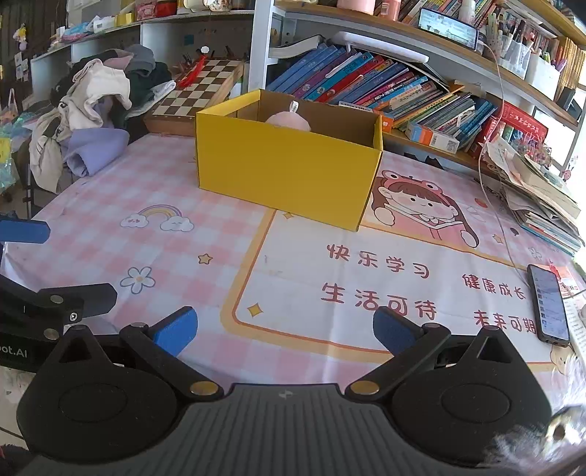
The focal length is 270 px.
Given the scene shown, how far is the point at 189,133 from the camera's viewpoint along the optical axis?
0.532 metres

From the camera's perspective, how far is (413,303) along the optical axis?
27.5 centimetres

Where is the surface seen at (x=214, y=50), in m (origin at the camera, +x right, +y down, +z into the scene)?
(-0.238, -0.659, 0.740)

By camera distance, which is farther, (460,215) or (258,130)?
(460,215)

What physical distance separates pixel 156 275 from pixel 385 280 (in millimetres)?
253

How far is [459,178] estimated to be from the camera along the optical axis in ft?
1.918

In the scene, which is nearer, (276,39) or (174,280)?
(174,280)

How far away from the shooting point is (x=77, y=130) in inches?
15.69

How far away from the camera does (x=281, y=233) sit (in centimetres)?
33.7

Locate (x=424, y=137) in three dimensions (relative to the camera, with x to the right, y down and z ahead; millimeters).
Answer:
(357, -272, 593)

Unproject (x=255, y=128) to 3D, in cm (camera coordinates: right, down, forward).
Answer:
(-3.4, -13.7, 30.3)

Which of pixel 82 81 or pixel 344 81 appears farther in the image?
pixel 344 81

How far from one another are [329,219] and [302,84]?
0.489 metres

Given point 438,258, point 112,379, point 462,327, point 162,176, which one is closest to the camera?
point 112,379

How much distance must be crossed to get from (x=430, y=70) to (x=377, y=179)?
1.323 feet

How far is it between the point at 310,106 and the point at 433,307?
1.294 ft

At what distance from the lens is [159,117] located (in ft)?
1.694

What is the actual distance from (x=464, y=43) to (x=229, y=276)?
27.61 inches

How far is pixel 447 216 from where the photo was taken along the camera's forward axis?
42.5 centimetres

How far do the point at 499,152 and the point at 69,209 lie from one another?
0.926 m

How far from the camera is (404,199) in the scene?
44.5cm

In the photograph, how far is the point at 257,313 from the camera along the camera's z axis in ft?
0.818

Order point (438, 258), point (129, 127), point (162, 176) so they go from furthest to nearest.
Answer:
point (129, 127) > point (162, 176) > point (438, 258)
